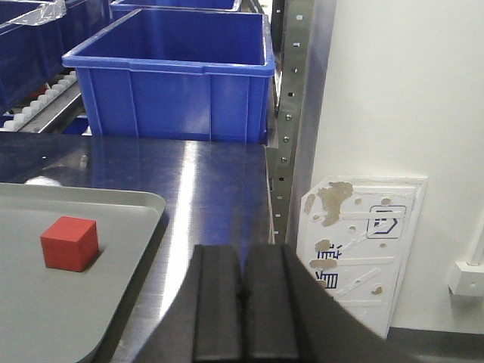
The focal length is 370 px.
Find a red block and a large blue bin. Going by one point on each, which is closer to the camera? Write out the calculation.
Red block: at (69, 241), depth ≈ 32.2 cm
Large blue bin: at (86, 17), depth ≈ 113.1 cm
Comparison: 32.2 < 113.1
Answer: red block
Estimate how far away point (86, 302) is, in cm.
30.9
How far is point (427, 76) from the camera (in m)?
0.802
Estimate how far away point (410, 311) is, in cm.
106.3
